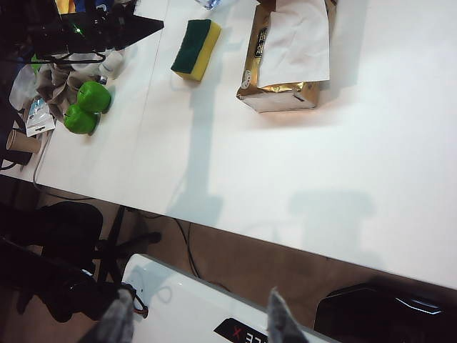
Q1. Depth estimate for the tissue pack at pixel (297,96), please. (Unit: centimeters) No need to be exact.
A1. 39

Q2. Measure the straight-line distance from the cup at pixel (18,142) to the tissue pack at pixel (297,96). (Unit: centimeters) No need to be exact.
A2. 121

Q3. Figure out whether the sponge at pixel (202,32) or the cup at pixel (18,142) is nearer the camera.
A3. sponge

